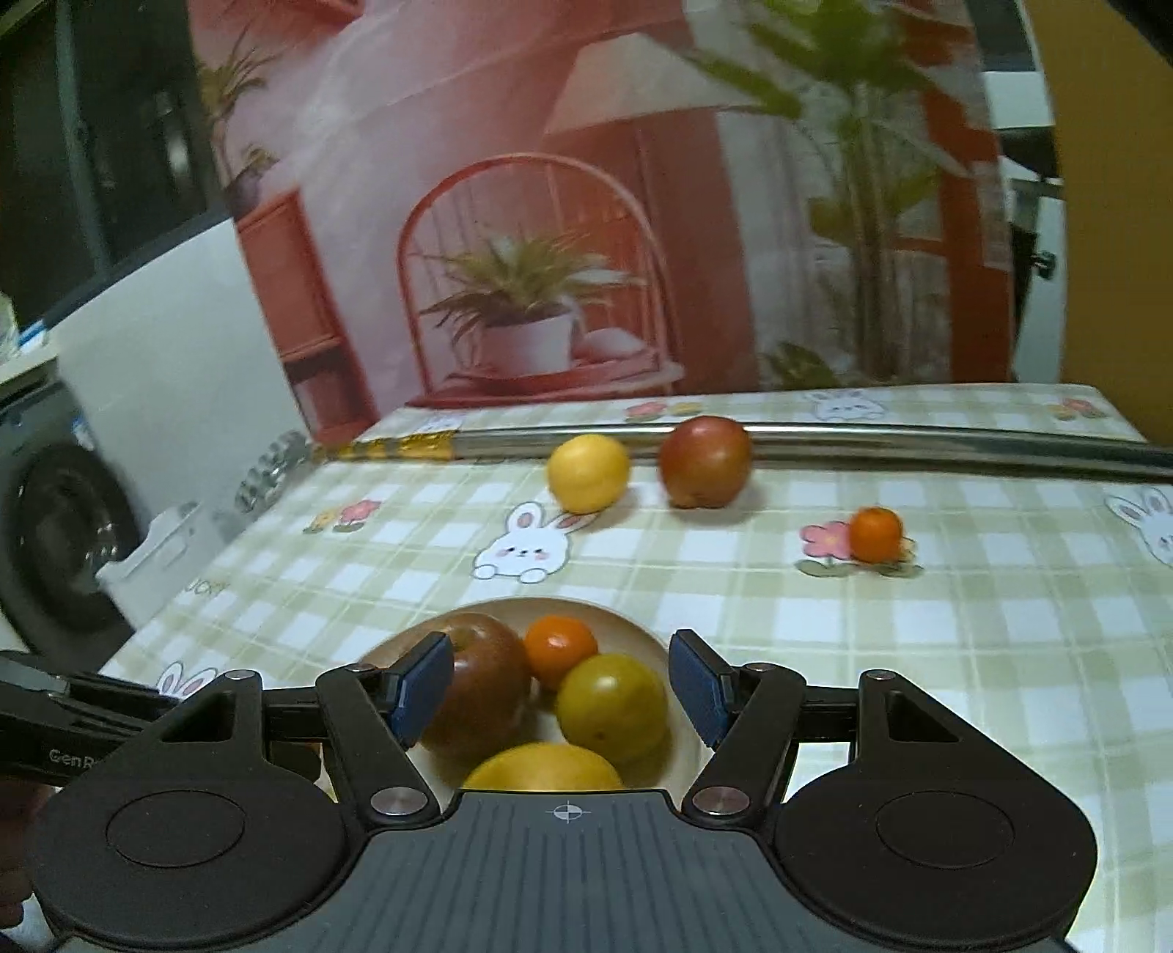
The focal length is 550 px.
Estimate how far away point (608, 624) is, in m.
0.268
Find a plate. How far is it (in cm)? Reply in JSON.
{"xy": [669, 769], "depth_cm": 20.3}
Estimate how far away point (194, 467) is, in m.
1.287
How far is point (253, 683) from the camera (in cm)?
8.3
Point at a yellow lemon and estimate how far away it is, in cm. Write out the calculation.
Position in the image: (588, 471)
Edges: (547, 473), (629, 473)
Span in pixels = 629 - 547 = 82 px
Physical span ~ 5.8 cm
Depth = focal length * physical span / span in pixels = 550 * 5.8 / 82 = 38.9 cm
